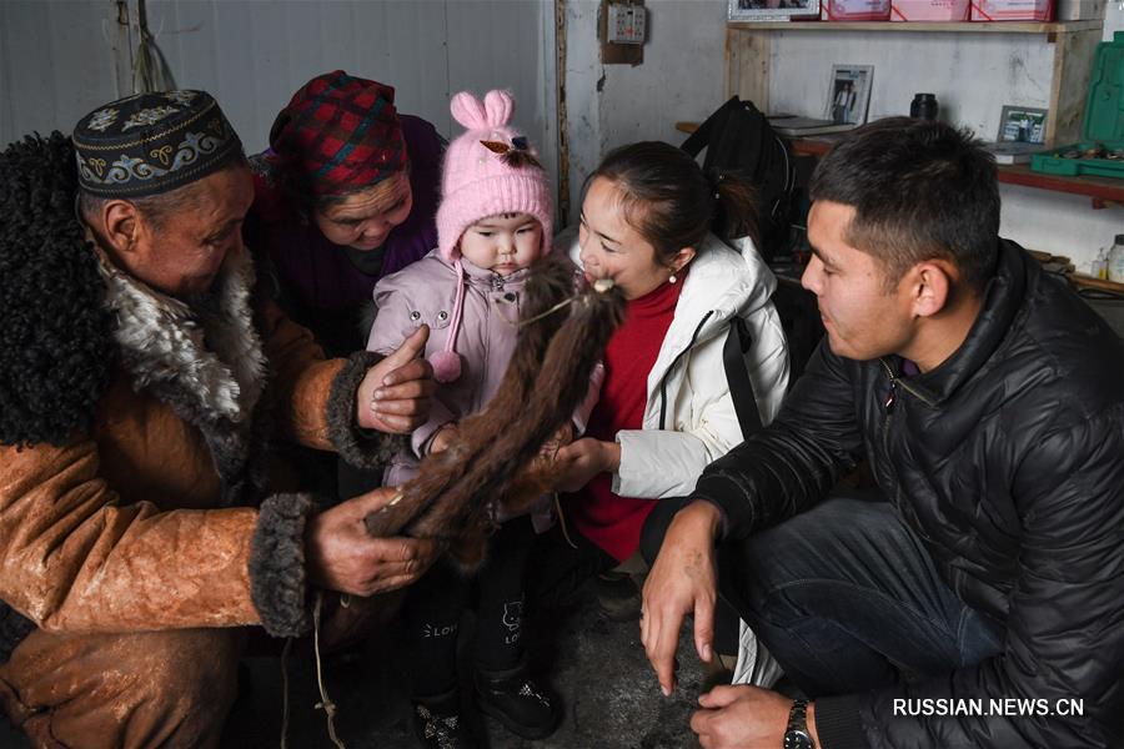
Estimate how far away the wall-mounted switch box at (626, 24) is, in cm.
439.8
